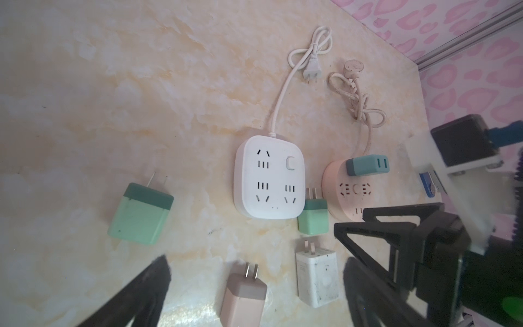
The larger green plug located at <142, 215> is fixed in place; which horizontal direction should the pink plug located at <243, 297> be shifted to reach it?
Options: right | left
left
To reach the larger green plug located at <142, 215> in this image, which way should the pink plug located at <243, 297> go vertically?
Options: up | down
up
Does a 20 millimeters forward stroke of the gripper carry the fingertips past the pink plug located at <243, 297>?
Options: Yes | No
No
